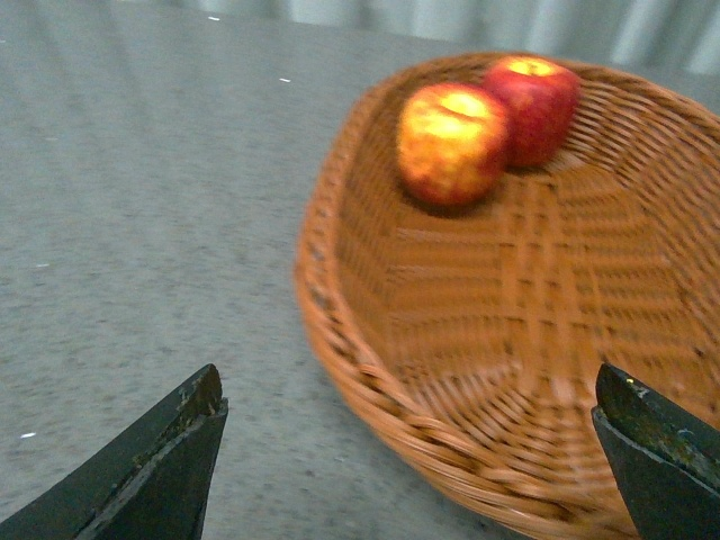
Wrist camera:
How far are pixel (506, 306) and pixel (532, 136) from each other in cm? -> About 12.5 centimetres apart.
Tell me the distance between pixel (323, 438) and pixel (558, 104). Give it in cm. -> They're about 24.9 centimetres apart.
Give the depth of pixel (558, 104) relative to the camera. Give it in cm. -> About 28.7 centimetres from the camera.
